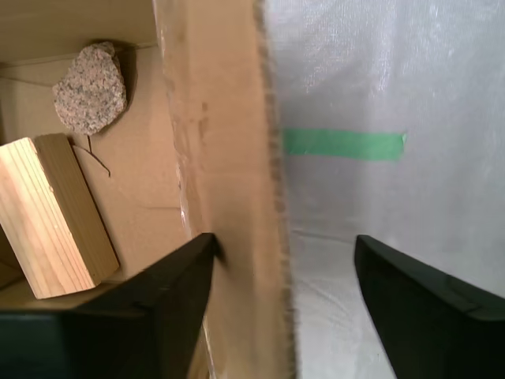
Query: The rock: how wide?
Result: Around 5.3 centimetres
